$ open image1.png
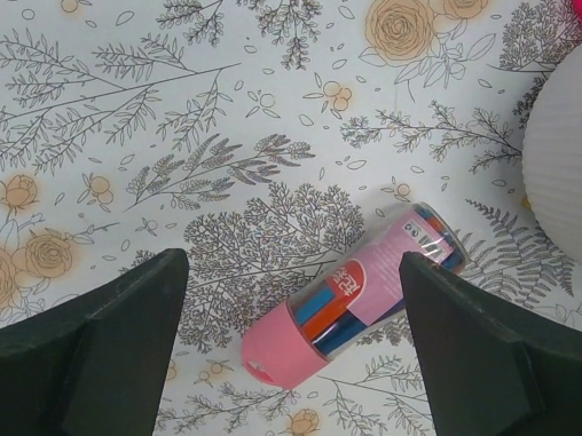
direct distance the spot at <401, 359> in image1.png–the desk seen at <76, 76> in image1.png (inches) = 10.0
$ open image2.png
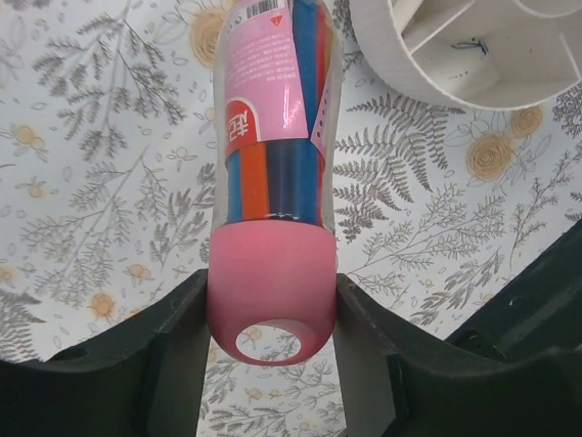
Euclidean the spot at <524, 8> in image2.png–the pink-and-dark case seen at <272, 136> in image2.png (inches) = 5.9
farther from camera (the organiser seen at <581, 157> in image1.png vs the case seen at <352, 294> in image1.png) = case
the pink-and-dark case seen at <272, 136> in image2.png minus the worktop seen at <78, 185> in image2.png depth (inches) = -6.9
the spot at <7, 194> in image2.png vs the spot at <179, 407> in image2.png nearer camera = spot at <179, 407> in image2.png
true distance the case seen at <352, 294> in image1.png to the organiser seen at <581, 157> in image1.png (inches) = 4.8
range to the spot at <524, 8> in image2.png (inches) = 7.6
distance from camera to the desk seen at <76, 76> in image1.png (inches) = 9.6
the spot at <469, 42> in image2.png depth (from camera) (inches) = 11.2
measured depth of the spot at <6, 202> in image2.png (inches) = 11.7
